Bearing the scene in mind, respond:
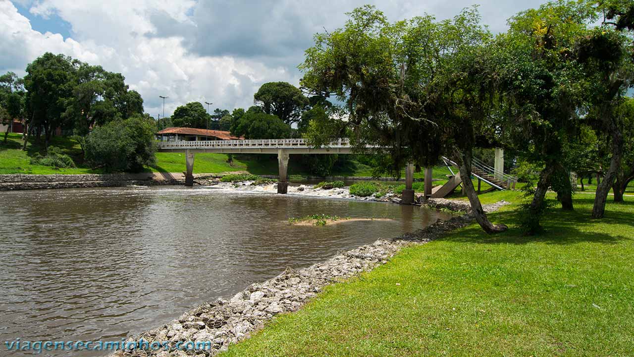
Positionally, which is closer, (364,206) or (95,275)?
(95,275)

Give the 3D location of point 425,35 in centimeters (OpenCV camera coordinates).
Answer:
(506, -668, 1889)

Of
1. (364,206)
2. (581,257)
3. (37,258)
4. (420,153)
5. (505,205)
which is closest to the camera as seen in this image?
(581,257)

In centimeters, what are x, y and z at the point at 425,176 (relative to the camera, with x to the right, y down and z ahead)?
(1167, -19, 4334)

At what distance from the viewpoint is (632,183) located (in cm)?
6838

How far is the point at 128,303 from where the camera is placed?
36.2ft

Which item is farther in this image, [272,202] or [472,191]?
[272,202]

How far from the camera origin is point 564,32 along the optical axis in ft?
62.6

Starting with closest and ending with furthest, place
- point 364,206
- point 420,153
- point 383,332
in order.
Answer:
point 383,332
point 420,153
point 364,206

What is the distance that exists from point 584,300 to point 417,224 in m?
18.4

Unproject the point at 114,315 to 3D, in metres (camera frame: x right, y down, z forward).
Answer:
(-5.12, 3.46, 10.20)

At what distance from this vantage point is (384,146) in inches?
837

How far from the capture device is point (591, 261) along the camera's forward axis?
11.7m

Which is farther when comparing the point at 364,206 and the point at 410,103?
the point at 364,206

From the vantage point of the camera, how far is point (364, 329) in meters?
7.43

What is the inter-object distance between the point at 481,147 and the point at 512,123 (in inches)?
202

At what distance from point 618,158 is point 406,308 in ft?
55.2

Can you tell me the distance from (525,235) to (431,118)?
6502mm

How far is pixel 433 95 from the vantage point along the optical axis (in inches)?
720

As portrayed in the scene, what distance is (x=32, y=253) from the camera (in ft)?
55.1

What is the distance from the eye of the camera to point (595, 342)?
257 inches

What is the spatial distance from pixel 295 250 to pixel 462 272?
8.52 m

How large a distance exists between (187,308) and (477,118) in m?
15.0
